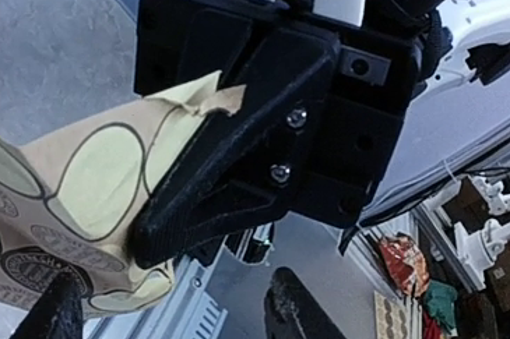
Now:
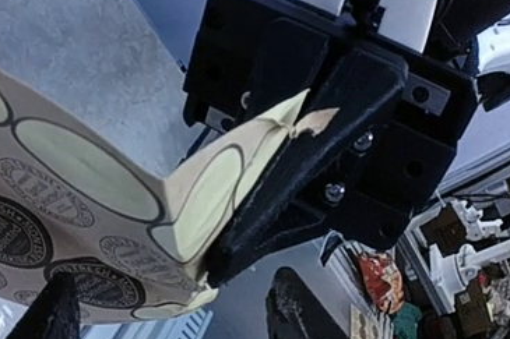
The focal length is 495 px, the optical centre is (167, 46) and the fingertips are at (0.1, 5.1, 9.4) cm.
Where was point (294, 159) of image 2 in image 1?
[210, 139]
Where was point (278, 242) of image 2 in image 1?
[220, 224]
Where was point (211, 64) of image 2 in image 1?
[154, 63]
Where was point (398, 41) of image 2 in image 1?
[332, 17]
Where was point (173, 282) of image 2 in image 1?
[104, 266]
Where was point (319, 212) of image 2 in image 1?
[268, 194]
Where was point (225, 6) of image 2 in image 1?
[156, 5]
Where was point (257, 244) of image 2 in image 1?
[187, 226]
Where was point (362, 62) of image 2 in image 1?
[282, 40]
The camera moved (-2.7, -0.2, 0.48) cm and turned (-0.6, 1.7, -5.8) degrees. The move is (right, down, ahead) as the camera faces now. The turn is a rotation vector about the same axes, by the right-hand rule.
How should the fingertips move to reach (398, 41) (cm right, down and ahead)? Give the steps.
Match in image 1: (332, 17)
Lens distortion: too large to triangulate
Estimated depth ≈ 15.8 cm
Right of the camera ≈ 8.0 cm
Down from the camera ≈ -0.2 cm
From the fingertips = (right, down, depth) - fingertips = (8.0, -0.2, 15.8) - (0.1, 5.1, 9.4) = (7.9, -5.3, 6.4) cm
Would the fingertips close on that exact spot? no
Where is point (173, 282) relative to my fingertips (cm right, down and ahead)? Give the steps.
Match in image 1: (104, 266)
Lens distortion: too large to triangulate
Estimated depth ≈ 10.1 cm
Right of the camera ≈ 0.1 cm
Down from the camera ≈ 5.2 cm
From the fingertips = (right, down, depth) - fingertips = (0.1, 5.2, 10.1) - (0.1, 5.1, 9.4) = (0.0, 0.1, 0.7) cm
Would the fingertips close on that exact spot? maybe
